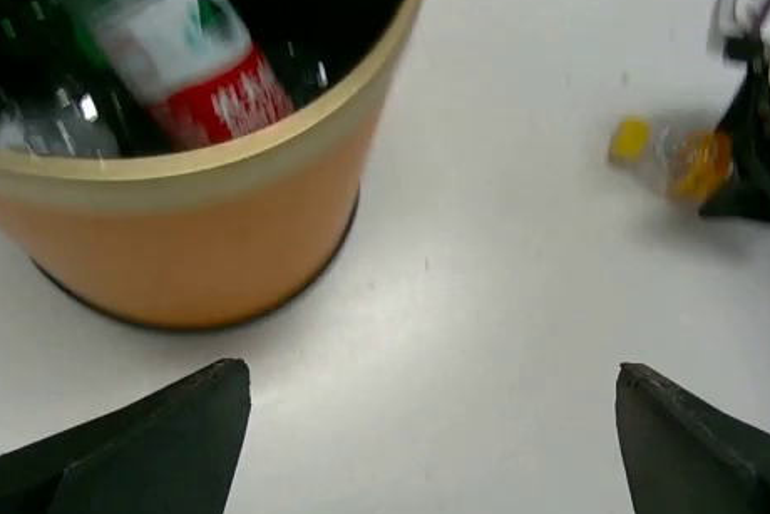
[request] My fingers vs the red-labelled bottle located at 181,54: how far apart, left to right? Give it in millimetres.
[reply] left 116mm
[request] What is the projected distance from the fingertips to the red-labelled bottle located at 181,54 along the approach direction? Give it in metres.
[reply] 0.186m
